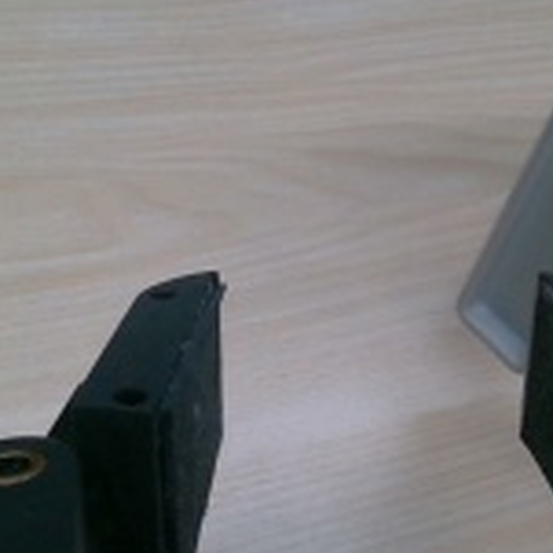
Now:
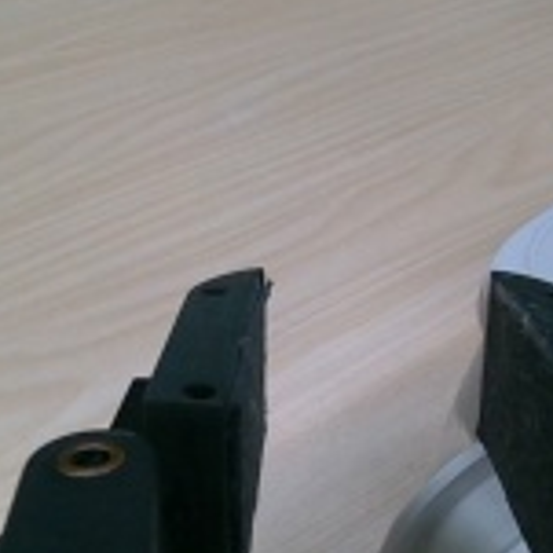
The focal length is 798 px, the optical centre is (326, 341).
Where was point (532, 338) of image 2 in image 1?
on the gripper
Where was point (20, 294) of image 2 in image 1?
[452, 82]
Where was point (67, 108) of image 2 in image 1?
out of view
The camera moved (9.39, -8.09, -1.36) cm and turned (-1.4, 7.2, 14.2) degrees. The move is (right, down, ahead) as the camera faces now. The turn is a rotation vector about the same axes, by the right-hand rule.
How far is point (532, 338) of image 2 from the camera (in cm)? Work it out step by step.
In image 1: it moves with the camera, so can't triangulate
Estimated depth ≈ 9.6 cm
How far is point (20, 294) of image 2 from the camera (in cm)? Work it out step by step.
In image 1: (452, 82)
Lens distortion: small
Corrected for the turn = (452, 82) rotated by (1.4, -7.2, -14.2) degrees = (283, 52)
Disparity in x = 283 - 20 = 263 px
Pixels from centre = 283 - 326 = -43 px
Depth = (focal length × move right - pixels from centre × move ahead) / disparity = (798 × 9.39 - (-43) × (-1.36)) / 263 = (7493.22 - 58.48) / 263 = 7434.74 / 263 = 28.3 cm
